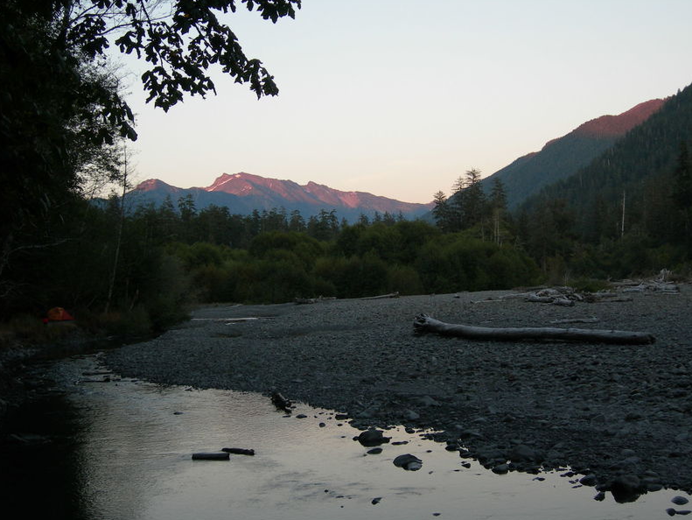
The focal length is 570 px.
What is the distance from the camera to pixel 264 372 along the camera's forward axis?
45.6ft

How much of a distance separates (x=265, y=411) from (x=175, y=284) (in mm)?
21426

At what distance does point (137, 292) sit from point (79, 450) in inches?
847

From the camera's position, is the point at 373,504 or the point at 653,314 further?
the point at 653,314

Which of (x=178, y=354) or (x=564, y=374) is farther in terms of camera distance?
(x=178, y=354)

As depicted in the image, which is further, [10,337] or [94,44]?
[10,337]

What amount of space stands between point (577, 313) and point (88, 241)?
2028 centimetres

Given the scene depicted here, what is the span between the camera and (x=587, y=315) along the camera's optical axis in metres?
20.3

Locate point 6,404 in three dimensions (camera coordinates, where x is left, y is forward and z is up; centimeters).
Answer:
(681, 1151, -291)

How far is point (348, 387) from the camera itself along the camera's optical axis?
11.5 metres

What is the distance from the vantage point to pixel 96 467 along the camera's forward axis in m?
7.58

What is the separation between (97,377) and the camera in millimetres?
14618

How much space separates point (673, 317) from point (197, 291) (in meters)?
25.8

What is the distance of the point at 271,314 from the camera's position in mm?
37614

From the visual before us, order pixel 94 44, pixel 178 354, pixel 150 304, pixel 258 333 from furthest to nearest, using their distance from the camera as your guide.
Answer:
pixel 150 304
pixel 258 333
pixel 178 354
pixel 94 44

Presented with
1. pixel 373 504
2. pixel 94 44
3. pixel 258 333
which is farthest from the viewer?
pixel 258 333

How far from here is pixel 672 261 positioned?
67337 millimetres

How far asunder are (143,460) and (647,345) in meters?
10.5

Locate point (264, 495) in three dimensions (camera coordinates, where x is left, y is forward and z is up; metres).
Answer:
(0.91, 6.45, -2.64)

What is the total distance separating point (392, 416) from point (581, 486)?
3.66 meters

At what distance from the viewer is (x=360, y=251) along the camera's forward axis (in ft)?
224

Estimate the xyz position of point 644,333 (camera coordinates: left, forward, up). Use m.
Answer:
(-6.54, 12.60, -1.60)

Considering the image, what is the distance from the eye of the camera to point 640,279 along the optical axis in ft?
143
